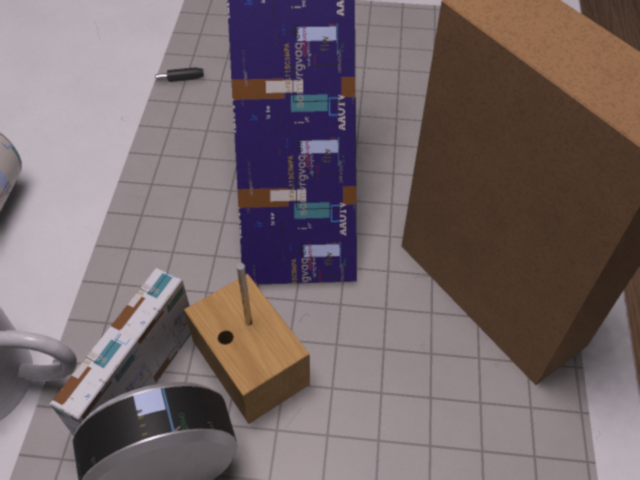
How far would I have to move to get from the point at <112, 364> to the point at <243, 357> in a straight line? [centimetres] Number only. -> 7.5
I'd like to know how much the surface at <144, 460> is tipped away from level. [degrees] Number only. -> 90
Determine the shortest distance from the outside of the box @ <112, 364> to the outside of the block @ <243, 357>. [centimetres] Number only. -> 0.4
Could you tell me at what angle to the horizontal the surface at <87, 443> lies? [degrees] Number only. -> 45
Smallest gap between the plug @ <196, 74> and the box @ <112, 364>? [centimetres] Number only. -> 24.1
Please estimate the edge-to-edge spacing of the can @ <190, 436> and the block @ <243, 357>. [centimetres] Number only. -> 1.0
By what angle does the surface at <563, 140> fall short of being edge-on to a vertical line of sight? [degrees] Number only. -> 0
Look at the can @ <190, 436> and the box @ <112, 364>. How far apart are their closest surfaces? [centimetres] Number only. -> 0.4
